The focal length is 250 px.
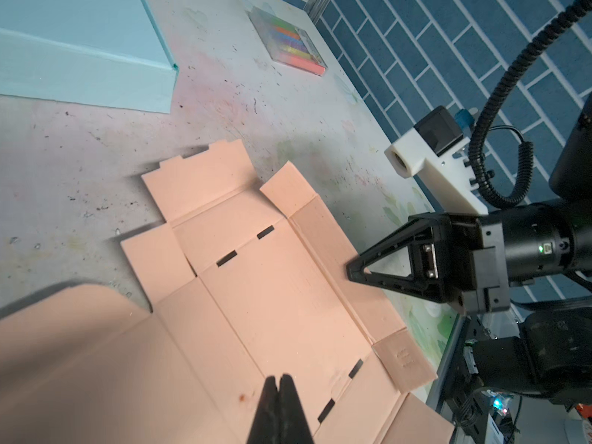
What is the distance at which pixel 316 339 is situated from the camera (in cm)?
22.2

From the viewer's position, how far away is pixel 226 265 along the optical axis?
0.674 ft

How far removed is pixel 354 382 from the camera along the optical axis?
0.225 metres

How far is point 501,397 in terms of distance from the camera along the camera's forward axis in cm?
38.8

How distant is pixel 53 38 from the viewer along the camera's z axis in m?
0.167

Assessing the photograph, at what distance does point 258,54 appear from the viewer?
0.427 metres

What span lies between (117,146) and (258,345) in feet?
0.634

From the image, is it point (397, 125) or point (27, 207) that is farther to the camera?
point (397, 125)

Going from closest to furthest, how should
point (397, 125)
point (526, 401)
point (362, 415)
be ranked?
point (362, 415)
point (526, 401)
point (397, 125)

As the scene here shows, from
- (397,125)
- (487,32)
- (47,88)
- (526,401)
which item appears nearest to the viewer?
(47,88)

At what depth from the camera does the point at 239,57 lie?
1.266ft

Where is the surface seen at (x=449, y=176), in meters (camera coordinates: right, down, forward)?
(0.120, -0.032, 0.211)

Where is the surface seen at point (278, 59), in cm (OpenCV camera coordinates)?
(-3.4, -25.9, 45.1)

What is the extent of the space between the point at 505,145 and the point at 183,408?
692 millimetres

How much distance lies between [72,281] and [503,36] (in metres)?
0.740

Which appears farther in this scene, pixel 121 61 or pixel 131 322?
pixel 121 61

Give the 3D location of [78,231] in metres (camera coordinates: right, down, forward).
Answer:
(-0.147, 0.006, 0.157)

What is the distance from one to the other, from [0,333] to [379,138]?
24.68 inches

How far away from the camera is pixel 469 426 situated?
0.303 m

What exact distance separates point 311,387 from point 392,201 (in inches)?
14.35

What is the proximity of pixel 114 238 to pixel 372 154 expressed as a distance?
478 millimetres

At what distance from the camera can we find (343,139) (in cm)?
47.5

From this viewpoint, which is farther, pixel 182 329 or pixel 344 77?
pixel 344 77
